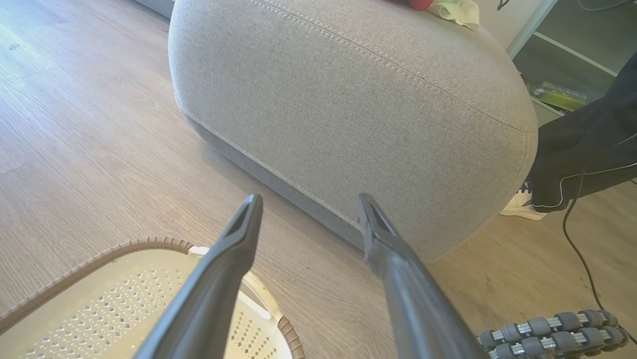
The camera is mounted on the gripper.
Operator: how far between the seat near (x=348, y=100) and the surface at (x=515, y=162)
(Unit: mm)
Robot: roughly 198 mm
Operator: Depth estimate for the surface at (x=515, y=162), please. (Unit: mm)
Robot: roughly 262 mm
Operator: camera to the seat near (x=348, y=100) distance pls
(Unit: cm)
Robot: roughly 28.9 cm
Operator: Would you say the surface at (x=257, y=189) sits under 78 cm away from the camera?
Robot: yes
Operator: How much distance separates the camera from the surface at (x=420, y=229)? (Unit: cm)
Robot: roughly 32.7 cm
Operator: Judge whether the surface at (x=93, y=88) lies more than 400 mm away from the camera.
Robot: yes
